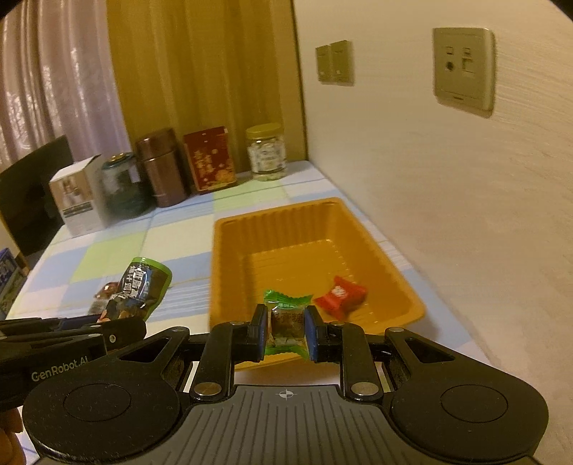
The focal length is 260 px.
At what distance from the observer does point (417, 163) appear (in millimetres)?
315

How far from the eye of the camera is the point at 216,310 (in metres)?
0.28

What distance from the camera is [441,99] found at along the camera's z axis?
23.0 cm

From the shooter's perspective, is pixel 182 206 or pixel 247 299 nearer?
pixel 247 299

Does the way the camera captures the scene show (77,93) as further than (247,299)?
Yes

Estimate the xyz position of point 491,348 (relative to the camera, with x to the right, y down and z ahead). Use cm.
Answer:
(24.4, 11.7, 23.0)

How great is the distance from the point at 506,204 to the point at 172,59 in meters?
0.76

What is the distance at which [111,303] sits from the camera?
0.16 metres

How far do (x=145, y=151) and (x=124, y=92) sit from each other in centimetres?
20.3

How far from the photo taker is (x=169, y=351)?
7.2 centimetres

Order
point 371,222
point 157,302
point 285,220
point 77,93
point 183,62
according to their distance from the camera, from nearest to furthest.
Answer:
point 157,302
point 285,220
point 371,222
point 183,62
point 77,93

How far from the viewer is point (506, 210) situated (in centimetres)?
19.2

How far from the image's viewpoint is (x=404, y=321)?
23.1 cm

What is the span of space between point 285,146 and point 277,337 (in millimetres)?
714

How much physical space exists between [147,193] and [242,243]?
0.40 metres

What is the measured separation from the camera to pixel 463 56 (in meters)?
0.17

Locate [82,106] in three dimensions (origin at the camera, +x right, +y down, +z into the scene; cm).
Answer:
(-119.7, -84.7, 108.4)

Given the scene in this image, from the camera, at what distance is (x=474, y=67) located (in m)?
0.16

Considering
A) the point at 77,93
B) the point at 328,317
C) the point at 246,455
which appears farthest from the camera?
the point at 77,93

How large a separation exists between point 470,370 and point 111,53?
858mm

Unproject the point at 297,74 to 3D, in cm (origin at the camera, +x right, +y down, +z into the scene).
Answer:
(3.6, -48.6, 63.5)

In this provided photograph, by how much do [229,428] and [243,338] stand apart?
48 mm

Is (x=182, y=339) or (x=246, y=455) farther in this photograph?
(x=182, y=339)
